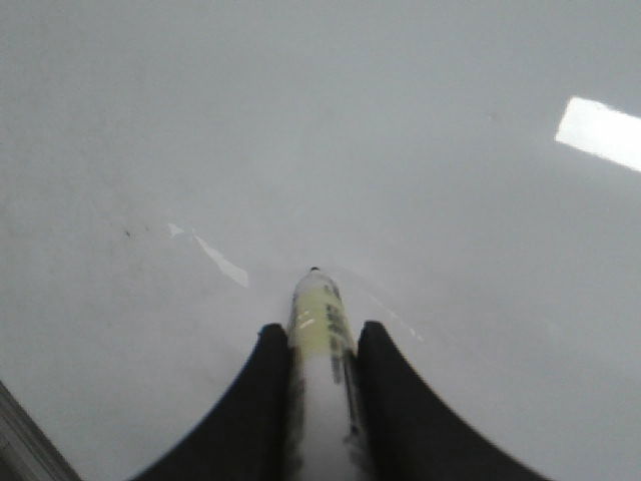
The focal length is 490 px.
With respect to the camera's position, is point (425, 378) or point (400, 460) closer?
point (400, 460)

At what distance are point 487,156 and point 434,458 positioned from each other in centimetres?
12.8

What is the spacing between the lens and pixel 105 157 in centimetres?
23.2

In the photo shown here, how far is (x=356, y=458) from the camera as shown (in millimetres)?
74

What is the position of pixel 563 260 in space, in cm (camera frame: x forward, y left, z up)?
(15.7, -7.6, -1.0)

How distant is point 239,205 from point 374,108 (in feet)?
0.220

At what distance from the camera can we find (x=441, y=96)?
18.2cm

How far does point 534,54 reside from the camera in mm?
174

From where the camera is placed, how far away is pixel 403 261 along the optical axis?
0.574 feet

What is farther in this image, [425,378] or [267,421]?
[425,378]

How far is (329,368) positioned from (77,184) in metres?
0.189

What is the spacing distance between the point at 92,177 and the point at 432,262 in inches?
6.42

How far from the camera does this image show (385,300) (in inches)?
6.86

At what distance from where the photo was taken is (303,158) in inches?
7.77

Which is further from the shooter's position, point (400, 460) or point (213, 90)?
point (213, 90)

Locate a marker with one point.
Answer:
(321, 331)

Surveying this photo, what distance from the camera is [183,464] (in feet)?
0.212

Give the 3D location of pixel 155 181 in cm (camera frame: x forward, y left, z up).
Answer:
(22.0, 7.6, 2.2)
